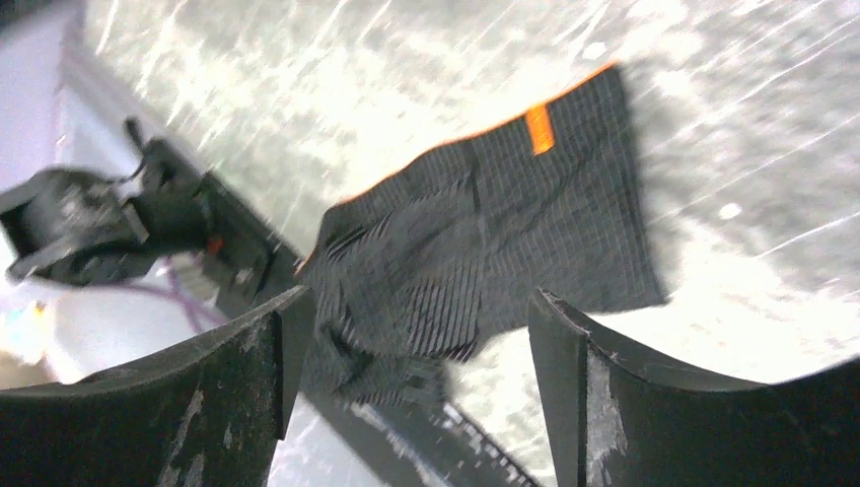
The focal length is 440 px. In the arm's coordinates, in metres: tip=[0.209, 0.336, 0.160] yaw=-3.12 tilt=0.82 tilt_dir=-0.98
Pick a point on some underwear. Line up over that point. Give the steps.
Underwear: at (506, 217)
Where the gripper would land: (546, 231)
Error right in the image ≈ -0.027 m
Error up in the image ≈ 0.006 m
Image right, in the arm's axes = (cos(yaw), sin(yaw)) = (cos(-3.12), sin(-3.12)) = (-1.000, -0.022)
Image up, in the arm's axes = (-sin(yaw), cos(yaw)) = (0.022, -1.000)
Move = error right * image right + error up * image up = -0.027 * (-1.000, -0.022) + 0.006 * (0.022, -1.000) = (0.027, -0.005) m
New position = tip + move = (0.209, 0.336) + (0.027, -0.005) = (0.236, 0.331) m
Distance to move = sqrt(0.027^2 + (-0.005)^2) = 0.027 m
Already lined up (within 0.02 m)? 0.027 >= 0.02, so no
